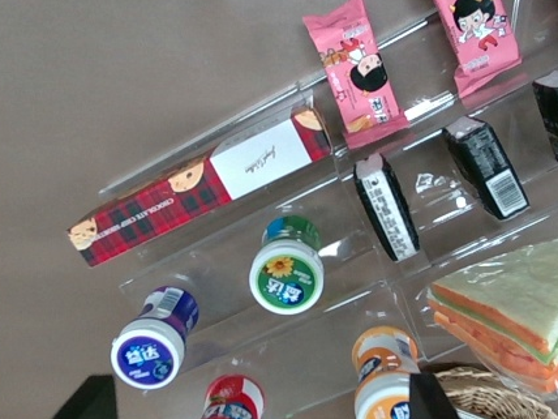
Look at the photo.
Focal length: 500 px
Prompt: Which is more close to camera, the spot at pixel column 230, row 161 or the spot at pixel column 286, row 51? Tell me briefly.
Response: The spot at pixel column 230, row 161, I think.

Prompt: What's the range from the camera to the spot at pixel column 90, row 312? Tell me briefly.
Response: Somewhere near 0.586 metres.

Prompt: Report the depth value at the spot at pixel column 553, row 13. Tell me briefly.
Response: It's about 0.456 metres away.

Prompt: Estimate depth: the spot at pixel column 256, row 111. Tell me briefly.
Response: Approximately 0.503 metres.

Prompt: Tell me: the spot at pixel column 147, row 95 or the spot at pixel column 357, row 394, which is nearer the camera? Tell me briefly.
Response: That would be the spot at pixel column 357, row 394.

Prompt: Quick check: how far is the spot at pixel column 553, row 13 from the spot at pixel column 256, row 111? Tell me briefly.
Response: Just about 0.296 metres.

Prompt: Quick check: how far is the spot at pixel column 230, row 161 from the spot at pixel column 357, row 394? Tell me briefly.
Response: It comes to 0.201 metres.

